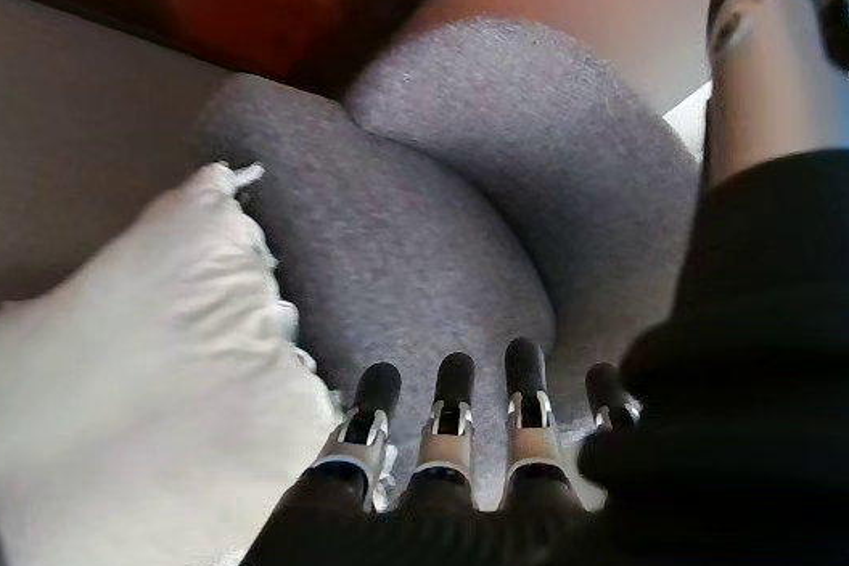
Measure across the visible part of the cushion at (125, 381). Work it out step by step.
Real size ≈ 32.2 cm
Endpoints: (67, 282), (226, 554)
Size in the image = sqrt((226 - 67)^2 + (554 - 282)^2) = 315 px
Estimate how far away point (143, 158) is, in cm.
94.6
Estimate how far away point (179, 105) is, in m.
1.076
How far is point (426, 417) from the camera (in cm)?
54.4
